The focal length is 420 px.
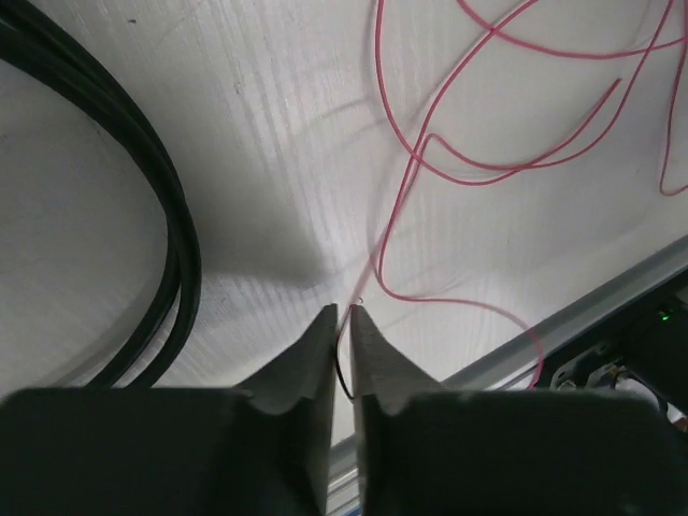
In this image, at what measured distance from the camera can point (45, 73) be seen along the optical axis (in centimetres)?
8.0

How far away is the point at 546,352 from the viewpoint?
296mm

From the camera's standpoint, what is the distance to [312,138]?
0.395 ft

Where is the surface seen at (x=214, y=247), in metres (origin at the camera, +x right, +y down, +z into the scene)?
(-0.039, -0.005, 0.126)

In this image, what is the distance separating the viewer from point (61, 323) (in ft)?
0.384

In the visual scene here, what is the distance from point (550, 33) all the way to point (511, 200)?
0.064 m

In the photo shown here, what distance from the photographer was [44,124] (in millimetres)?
89

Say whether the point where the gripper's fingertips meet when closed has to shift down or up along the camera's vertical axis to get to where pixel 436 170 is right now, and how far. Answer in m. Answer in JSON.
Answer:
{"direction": "up", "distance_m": 0.050}

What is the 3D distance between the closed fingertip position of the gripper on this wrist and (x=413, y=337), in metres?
0.067

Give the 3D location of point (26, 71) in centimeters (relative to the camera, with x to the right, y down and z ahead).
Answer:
(-6.1, -3.7, 7.9)

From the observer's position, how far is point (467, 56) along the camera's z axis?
0.421 feet

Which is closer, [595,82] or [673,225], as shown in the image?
[595,82]

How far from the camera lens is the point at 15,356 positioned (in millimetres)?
116

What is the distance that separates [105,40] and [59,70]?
0.48 inches

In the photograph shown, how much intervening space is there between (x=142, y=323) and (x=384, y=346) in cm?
7.4

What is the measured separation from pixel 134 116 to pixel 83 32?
1.8cm

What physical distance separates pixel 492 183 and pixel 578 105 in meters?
0.045

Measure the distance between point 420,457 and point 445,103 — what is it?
0.124m

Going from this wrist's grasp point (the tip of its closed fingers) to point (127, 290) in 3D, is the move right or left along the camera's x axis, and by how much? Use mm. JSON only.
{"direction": "left", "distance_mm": 61}

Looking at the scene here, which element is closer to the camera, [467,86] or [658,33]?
[467,86]

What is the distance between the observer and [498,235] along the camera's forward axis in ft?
0.617

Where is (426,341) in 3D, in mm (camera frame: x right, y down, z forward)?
(40, 38, 212)

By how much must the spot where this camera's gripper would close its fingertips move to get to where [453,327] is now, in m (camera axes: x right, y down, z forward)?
(0.056, 0.015, 0.067)

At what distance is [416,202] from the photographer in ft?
0.504

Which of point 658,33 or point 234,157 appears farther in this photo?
point 658,33

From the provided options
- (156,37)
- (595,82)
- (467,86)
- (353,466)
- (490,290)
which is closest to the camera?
(156,37)

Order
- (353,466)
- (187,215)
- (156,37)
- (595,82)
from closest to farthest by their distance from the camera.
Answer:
(156,37), (187,215), (595,82), (353,466)
